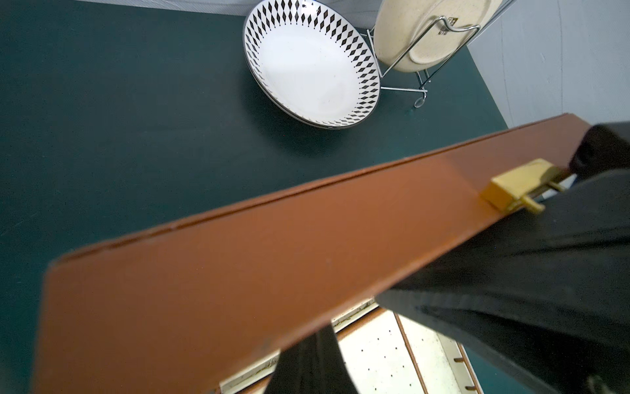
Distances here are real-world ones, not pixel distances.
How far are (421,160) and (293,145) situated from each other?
0.702 feet

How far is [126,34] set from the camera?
0.26 metres

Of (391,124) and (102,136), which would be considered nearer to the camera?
(102,136)

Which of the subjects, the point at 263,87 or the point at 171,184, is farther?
the point at 263,87

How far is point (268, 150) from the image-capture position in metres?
0.28

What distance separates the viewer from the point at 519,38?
50.4 cm

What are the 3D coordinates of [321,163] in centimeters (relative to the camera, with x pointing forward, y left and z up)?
(30.4, -1.4, 3.5)

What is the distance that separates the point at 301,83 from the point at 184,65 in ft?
0.50

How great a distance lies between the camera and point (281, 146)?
28.9cm

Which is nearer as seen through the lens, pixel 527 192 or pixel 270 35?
pixel 527 192

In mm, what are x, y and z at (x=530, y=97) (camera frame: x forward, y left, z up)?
(505, -505, 200)

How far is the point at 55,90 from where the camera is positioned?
0.22 m

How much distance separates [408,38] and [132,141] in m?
0.35

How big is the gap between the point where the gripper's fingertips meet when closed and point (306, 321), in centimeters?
4.4

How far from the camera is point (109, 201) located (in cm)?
20.8

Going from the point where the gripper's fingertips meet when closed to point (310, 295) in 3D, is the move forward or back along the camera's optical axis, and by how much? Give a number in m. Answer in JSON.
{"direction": "back", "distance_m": 0.036}

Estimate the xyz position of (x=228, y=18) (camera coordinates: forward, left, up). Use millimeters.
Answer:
(315, 119, 230)

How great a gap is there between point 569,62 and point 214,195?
27.88 inches

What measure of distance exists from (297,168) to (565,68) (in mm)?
603

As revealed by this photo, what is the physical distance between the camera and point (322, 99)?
0.33 meters

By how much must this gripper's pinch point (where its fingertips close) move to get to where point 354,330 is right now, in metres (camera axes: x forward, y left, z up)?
(0.100, -0.039, -0.066)

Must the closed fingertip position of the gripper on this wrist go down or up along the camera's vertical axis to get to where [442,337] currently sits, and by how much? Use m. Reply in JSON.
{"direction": "down", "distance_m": 0.095}

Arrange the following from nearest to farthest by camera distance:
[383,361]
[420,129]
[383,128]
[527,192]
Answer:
[527,192]
[383,361]
[383,128]
[420,129]

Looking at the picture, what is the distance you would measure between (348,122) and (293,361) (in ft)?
0.91

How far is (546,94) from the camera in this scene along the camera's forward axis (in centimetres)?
48.3

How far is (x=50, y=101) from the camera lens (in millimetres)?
213

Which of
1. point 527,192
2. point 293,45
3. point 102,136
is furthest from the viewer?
point 293,45
